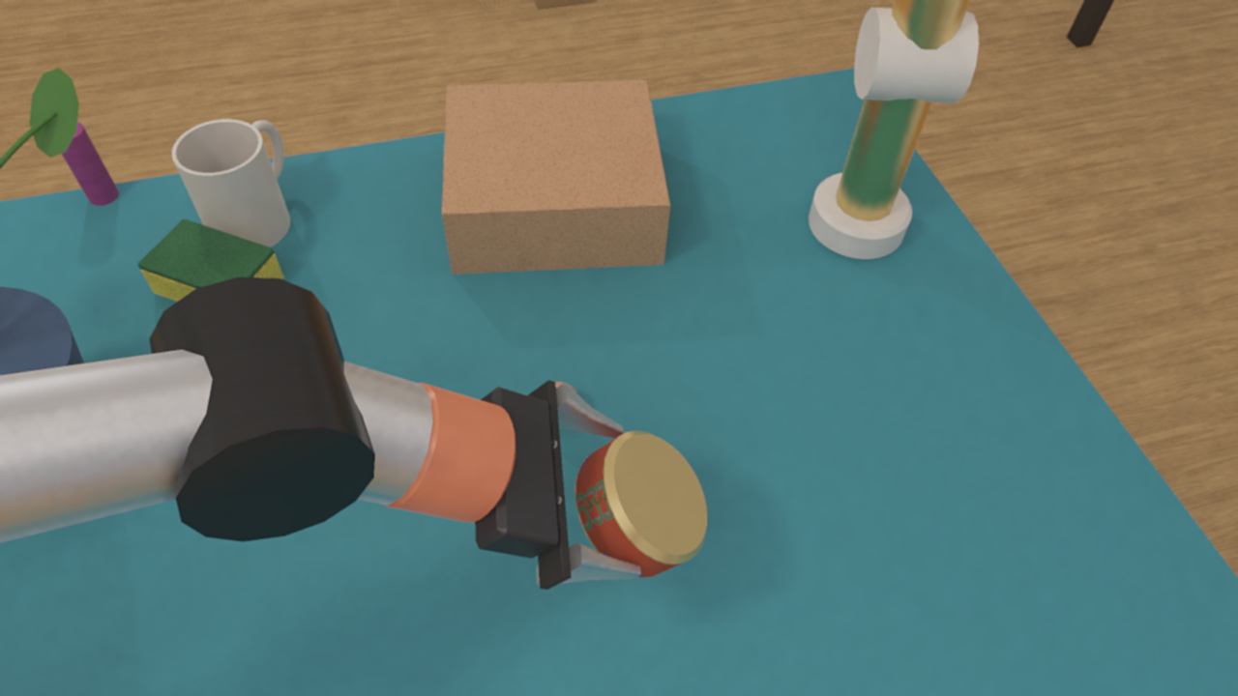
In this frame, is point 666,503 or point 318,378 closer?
point 318,378

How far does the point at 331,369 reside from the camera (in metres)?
0.393

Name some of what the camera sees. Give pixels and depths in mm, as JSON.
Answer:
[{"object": "can", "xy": [641, 503], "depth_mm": 520}, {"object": "cylinder", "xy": [90, 169], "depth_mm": 840}]

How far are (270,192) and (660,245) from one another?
0.361 meters

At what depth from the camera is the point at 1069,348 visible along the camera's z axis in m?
1.713

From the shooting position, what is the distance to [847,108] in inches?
39.69

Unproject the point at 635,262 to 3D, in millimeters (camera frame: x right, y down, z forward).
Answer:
(16, -81, 843)

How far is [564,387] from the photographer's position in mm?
522

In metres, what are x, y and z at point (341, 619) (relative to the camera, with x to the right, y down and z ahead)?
(-0.196, 0.192, 0.630)

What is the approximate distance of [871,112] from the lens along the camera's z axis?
2.510ft

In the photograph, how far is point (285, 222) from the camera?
85.4cm

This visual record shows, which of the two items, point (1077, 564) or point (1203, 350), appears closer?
point (1077, 564)

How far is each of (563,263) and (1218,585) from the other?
58.8 centimetres

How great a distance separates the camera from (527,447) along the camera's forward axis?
48.5cm

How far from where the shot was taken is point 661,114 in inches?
38.97

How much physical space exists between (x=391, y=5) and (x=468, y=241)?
5.935 feet

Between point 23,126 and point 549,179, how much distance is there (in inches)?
70.35

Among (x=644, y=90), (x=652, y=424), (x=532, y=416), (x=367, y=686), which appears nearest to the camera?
(x=532, y=416)
